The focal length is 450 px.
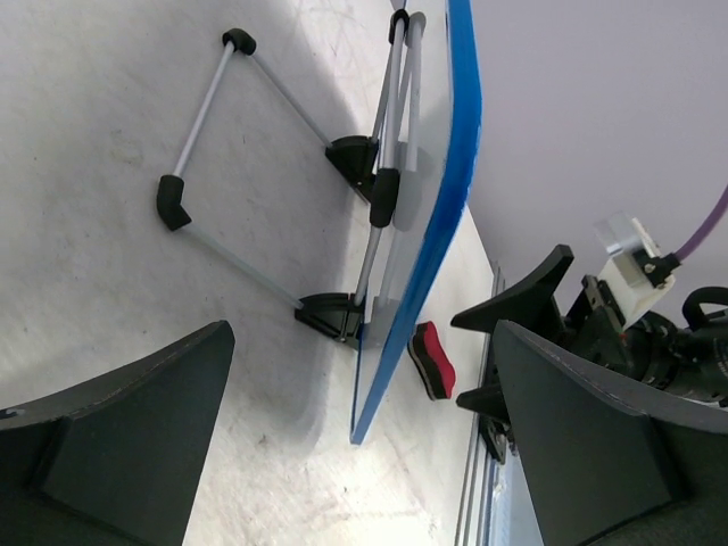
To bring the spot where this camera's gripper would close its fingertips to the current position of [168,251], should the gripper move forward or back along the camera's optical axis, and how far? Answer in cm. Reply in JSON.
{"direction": "forward", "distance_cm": 5.8}

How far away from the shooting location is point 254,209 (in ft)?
0.886

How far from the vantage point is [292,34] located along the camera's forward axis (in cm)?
36.4

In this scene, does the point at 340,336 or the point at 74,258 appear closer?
the point at 74,258

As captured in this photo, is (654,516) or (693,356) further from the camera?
(693,356)

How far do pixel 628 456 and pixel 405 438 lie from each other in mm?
303

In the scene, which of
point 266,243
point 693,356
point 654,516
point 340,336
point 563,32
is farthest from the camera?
point 563,32

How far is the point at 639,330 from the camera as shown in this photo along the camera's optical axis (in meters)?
0.353

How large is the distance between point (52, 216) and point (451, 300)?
1.474ft

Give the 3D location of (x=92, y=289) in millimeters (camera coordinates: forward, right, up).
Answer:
(172, -106, -4)

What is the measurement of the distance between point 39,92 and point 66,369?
0.108 meters

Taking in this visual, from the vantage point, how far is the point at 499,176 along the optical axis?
770 millimetres

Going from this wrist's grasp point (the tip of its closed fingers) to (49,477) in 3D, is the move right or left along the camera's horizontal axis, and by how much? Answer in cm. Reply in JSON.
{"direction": "left", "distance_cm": 4.5}

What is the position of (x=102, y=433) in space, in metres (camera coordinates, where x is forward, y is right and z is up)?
(0.078, -0.046, -0.027)

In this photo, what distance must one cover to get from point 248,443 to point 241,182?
0.147 meters

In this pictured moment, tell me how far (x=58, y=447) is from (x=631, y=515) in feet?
0.301

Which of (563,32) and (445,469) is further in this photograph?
(563,32)

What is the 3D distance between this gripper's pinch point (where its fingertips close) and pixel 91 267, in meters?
0.111

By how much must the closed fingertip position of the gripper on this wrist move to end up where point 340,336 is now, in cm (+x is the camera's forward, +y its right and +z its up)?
(14.9, -1.6, -2.0)

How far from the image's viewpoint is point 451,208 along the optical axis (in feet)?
0.309

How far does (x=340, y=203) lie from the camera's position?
0.370m

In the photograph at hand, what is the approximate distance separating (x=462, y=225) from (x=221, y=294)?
0.535m

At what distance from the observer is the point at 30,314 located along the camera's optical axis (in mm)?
151

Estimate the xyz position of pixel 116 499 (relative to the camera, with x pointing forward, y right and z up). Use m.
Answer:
(0.082, -0.046, -0.041)

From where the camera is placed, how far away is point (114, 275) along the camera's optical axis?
0.181 m

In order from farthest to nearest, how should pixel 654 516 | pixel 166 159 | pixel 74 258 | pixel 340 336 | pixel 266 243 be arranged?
pixel 340 336 → pixel 266 243 → pixel 166 159 → pixel 74 258 → pixel 654 516

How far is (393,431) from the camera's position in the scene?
0.344 metres
